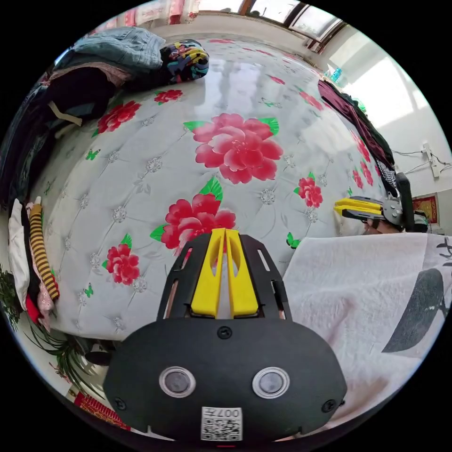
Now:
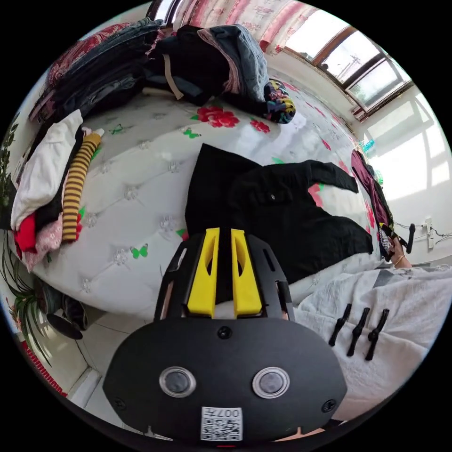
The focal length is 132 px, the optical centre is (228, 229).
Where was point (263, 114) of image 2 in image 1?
[170, 80]
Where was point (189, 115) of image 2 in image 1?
[92, 133]
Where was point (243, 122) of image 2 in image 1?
[145, 104]
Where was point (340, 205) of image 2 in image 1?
[314, 146]
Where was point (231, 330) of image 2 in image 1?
on the gripper
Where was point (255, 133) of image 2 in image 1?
[161, 106]
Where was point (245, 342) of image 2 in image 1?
on the gripper
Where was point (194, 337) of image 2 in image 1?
on the gripper
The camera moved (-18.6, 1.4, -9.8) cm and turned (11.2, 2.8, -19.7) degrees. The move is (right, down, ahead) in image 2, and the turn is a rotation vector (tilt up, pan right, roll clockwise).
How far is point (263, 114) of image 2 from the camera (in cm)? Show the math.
In image 1: (170, 80)
Lens distortion: too large to triangulate
Depth by eye ≈ 42.5 cm
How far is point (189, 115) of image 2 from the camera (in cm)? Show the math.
In image 1: (92, 133)
Lens distortion: too large to triangulate
Depth by eye ≈ 35.0 cm
